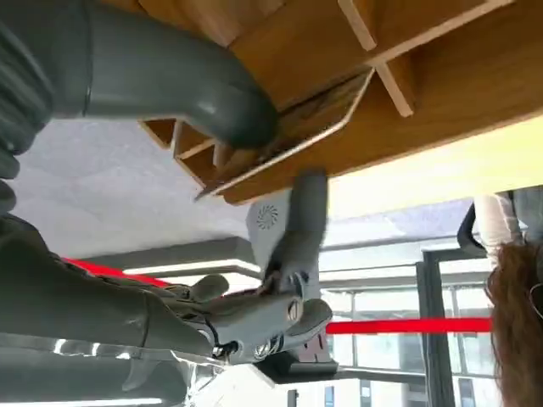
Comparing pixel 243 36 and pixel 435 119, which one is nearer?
pixel 435 119

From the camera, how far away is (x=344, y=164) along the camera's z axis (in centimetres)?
14.5

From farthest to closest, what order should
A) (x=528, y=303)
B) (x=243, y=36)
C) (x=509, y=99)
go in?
1. (x=528, y=303)
2. (x=243, y=36)
3. (x=509, y=99)

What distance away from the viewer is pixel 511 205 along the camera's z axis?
0.743 metres

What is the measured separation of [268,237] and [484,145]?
100.9 centimetres

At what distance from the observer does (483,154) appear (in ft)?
1.288

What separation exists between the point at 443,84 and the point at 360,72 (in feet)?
0.105

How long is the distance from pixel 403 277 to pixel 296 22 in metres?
3.954

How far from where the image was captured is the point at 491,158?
403 mm

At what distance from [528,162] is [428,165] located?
0.104 metres

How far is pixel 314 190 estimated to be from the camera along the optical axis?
0.479 feet

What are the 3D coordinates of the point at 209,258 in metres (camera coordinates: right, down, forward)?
(-0.610, 0.535, 3.568)

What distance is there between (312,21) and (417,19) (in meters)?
0.049

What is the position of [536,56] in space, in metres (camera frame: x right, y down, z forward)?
(0.079, -0.044, 0.110)

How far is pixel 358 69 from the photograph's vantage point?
0.391 feet

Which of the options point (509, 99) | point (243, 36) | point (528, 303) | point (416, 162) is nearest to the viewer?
point (509, 99)

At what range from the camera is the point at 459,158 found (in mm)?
406

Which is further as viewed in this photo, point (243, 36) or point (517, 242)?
point (517, 242)

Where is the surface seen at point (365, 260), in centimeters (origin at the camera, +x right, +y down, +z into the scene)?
(96.4, 59.2, 380.0)

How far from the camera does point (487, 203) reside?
2.543ft

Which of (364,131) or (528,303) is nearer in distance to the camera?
(364,131)

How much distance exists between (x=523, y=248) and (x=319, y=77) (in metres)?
0.705

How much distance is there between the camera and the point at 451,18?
101 millimetres
